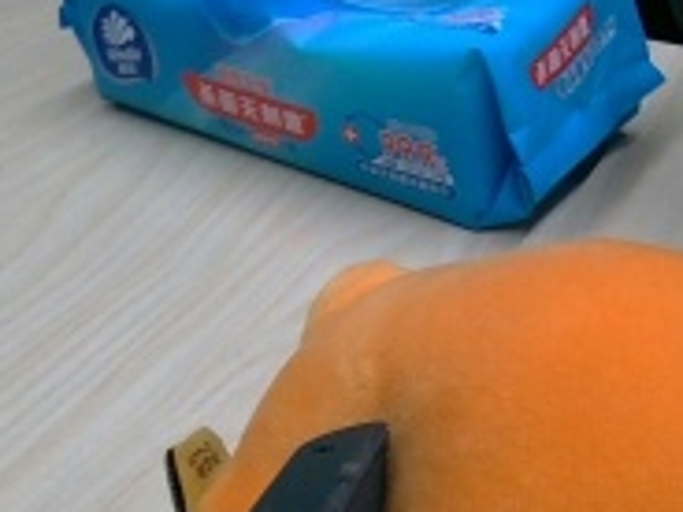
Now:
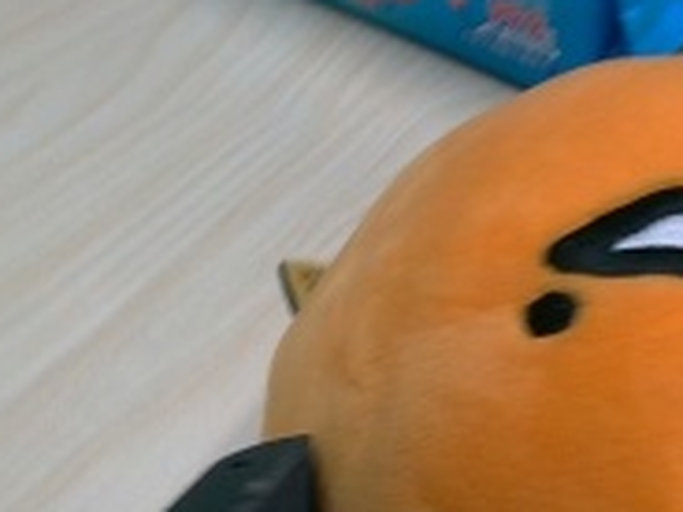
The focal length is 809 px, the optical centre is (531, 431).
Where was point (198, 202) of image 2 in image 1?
[81, 366]
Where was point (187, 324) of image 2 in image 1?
[50, 502]
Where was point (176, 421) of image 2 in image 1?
out of view
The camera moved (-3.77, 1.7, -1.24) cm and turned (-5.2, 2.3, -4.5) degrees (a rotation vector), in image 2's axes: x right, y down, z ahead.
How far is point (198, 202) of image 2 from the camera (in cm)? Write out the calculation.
Same point in image 1: (81, 366)
Lens distortion: small
Without the rotation = (81, 366) rotated by (5.2, -2.3, 4.5) degrees = (41, 251)
Parallax in x = 41 − 198 = -157 px
Pixels from centre = 41 − 531 = -490 px
Depth = (focal length × move right − pixels from centre × move ahead) ÷ parallax = (809 × (-3.77) − (-490) × (-1.24)) ÷ (-157) = (-3049.93 − 607.6) ÷ (-157) = -3657.53 ÷ (-157) = 23.3 cm
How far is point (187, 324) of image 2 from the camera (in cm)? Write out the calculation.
Same point in image 1: (50, 502)
Lens distortion: small
Without the rotation = (50, 502) rotated by (5.2, -2.3, 4.5) degrees = (5, 389)
Parallax in x = 5 − 187 = -182 px
Pixels from centre = 5 − 531 = -526 px
Depth = (focal length × move right − pixels from centre × move ahead) ÷ parallax = (809 × (-3.77) − (-526) × (-1.24)) ÷ (-182) = (-3049.93 − 652.24) ÷ (-182) = -3702.17 ÷ (-182) = 20.3 cm
